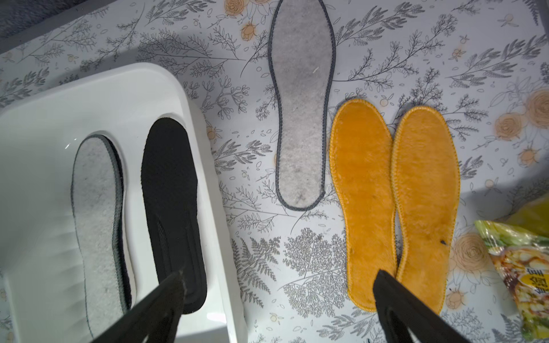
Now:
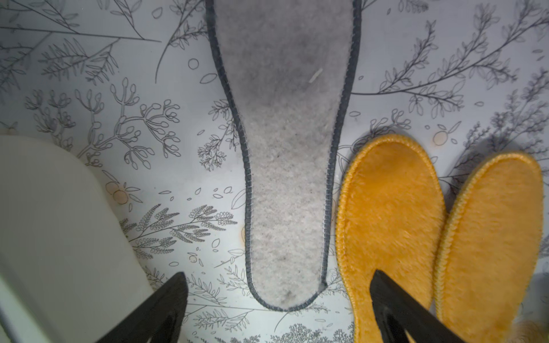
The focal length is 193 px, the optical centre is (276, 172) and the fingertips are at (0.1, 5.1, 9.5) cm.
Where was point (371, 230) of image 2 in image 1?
[349, 151]
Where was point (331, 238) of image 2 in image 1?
[327, 161]
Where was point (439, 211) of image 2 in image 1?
[388, 140]
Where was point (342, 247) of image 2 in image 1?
[333, 164]
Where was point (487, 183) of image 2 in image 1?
[410, 121]
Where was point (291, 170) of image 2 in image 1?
[303, 115]
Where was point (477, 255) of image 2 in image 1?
[414, 165]
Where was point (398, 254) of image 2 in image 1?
[367, 166]
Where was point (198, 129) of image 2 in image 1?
[257, 99]
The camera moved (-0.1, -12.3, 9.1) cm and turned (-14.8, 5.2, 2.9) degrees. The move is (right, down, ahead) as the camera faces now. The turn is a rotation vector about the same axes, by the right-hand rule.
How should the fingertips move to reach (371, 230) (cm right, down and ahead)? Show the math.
In image 1: (349, 151)
Lens distortion: small
Corrected for the turn = (349, 151) rotated by (14.8, -5.2, -2.9) degrees = (331, 96)
Disparity in y = 96 - 230 = -134 px
Pixels from centre = 96 - 172 = -76 px
Depth = (focal length * move down - pixels from centre * move ahead) / disparity = (193 * (-12.3) - (-76) * 9.1) / (-134) = (-2373.9 - (-691.6)) / (-134) = -1682.3 / (-134) = 12.6 cm
Right of the camera ~ 6.2 cm
Down from the camera ~ 3.5 cm
Offset = (right, down, depth) - fingertips = (6.2, 3.5, 12.6) - (0.1, 5.1, 9.5) = (6.1, -1.6, 3.1) cm
Is that point where the fingertips would close? no
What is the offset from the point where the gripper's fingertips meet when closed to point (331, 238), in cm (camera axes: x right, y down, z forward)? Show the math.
In image 1: (327, 161)
Lens distortion: small
Corrected for the turn = (327, 161) rotated by (14.8, -5.2, -2.9) degrees = (309, 108)
Disparity in y = 108 - 238 = -130 px
Pixels from centre = 108 - 172 = -64 px
Depth = (focal length * move down - pixels from centre * move ahead) / disparity = (193 * (-12.3) - (-64) * 9.1) / (-130) = (-2373.9 - (-582.4)) / (-130) = -1791.5 / (-130) = 13.8 cm
Right of the camera ~ 4.0 cm
Down from the camera ~ 4.4 cm
Offset = (right, down, depth) - fingertips = (4.0, 4.4, 13.8) - (0.1, 5.1, 9.5) = (3.9, -0.7, 4.3) cm
Is that point where the fingertips would close? no
